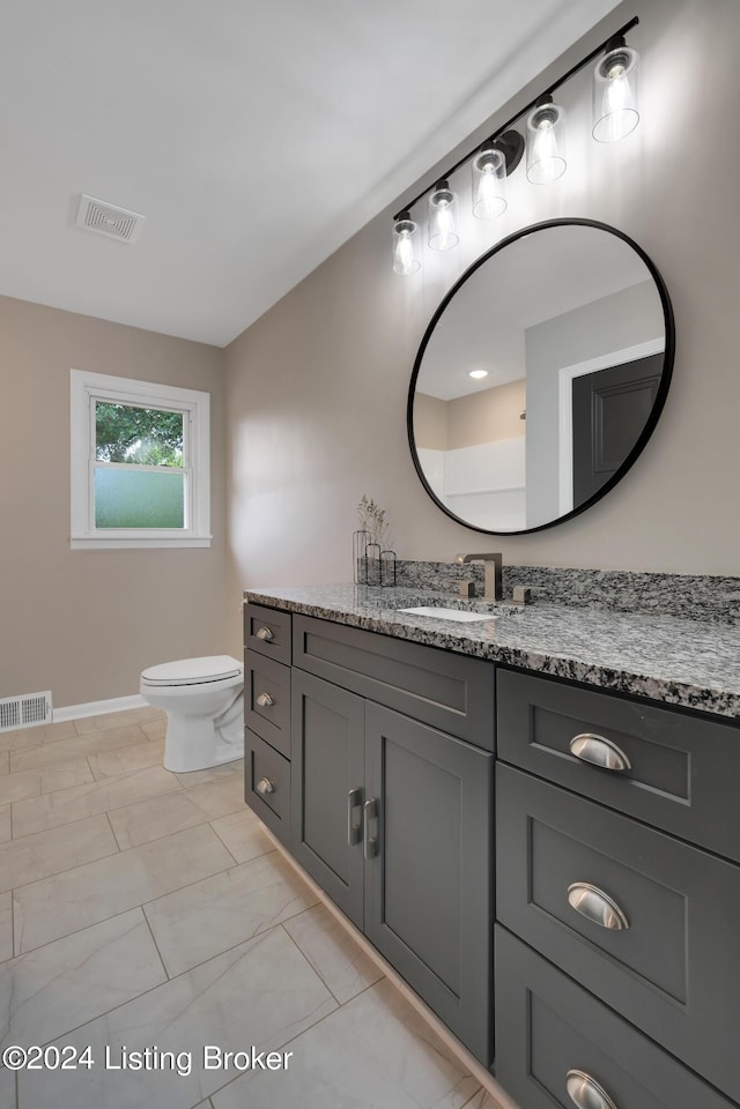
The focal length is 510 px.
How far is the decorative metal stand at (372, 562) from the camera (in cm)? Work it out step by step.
Endpoints: (363, 530), (363, 585)
Physical span ≈ 23.1 cm
Apparent span = 585 − 530 = 55 px
Distance = focal length × physical span / apparent span = 510 × 23.1 / 55 = 214.2 cm
